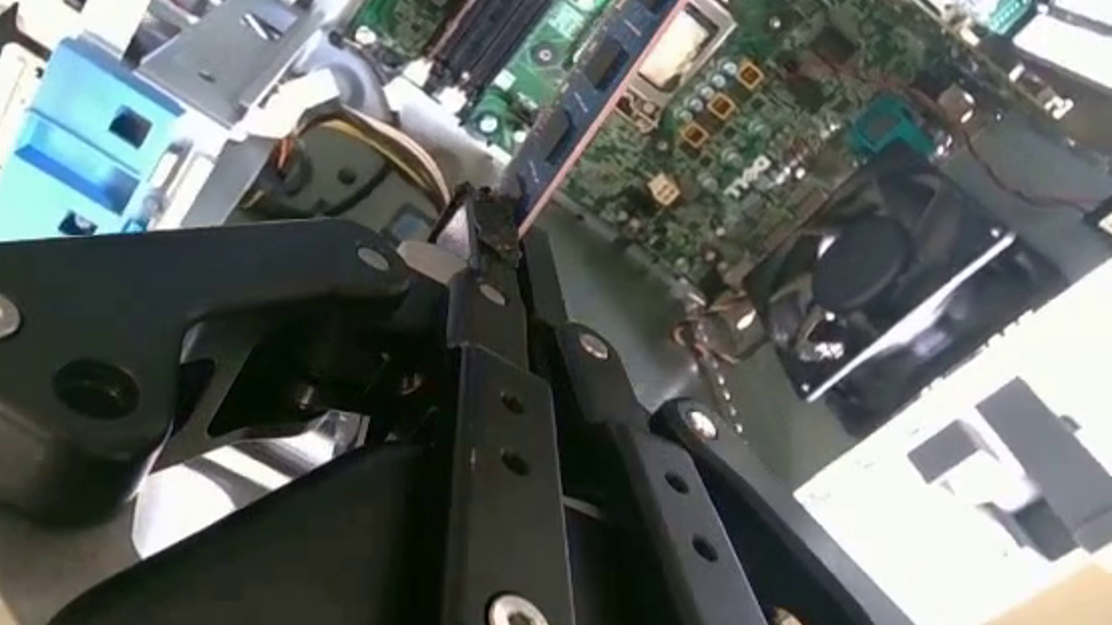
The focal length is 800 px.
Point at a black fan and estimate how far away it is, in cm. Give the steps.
Position in the image: (899, 274)
Endpoints: (783, 362), (981, 211)
Apparent span = √((981 - 783)² + (362 - 211)²) = 249 px
Physical span ≈ 9.0 cm
Depth = focal length · physical span / apparent span = 800 · 9.0 / 249 = 28.9 cm
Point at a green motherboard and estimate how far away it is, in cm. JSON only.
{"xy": [793, 67], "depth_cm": 37.4}
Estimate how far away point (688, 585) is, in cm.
7.4
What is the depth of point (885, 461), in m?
0.292
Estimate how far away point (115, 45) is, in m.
0.235
